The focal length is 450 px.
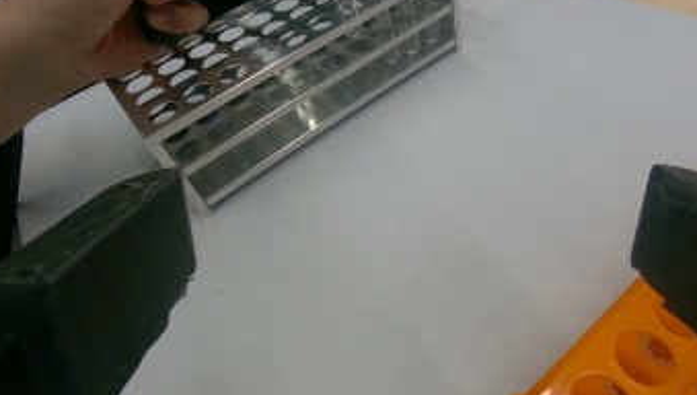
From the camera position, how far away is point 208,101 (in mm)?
267

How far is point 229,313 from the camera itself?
254 millimetres

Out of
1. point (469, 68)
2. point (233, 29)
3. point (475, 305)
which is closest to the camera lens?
point (475, 305)

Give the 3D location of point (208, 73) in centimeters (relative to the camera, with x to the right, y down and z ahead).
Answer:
(-8.8, -7.9, 28.7)

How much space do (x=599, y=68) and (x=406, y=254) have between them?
0.203 metres

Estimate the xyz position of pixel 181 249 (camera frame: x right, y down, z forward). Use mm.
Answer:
(-31, 10, 85)

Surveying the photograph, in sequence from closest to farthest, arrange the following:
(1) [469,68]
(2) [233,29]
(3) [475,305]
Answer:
(3) [475,305], (2) [233,29], (1) [469,68]

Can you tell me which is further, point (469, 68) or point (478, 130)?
point (469, 68)

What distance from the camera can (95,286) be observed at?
0.064m

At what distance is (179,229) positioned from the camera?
0.085 m

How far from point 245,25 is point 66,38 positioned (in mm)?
108

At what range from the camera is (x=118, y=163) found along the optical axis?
37.4 cm

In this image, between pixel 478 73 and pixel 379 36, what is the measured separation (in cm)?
8.3

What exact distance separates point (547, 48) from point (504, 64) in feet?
0.126

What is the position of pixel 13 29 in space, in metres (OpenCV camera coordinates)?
(-0.190, -0.096, 0.264)

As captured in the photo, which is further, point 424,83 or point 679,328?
point 424,83

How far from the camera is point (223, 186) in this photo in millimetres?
304

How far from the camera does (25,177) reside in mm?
394

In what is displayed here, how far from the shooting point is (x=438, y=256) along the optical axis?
0.243 m

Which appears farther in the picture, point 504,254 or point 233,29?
point 233,29

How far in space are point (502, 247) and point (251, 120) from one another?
0.571ft

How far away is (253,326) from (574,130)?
22.7 centimetres

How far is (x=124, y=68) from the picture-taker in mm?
309
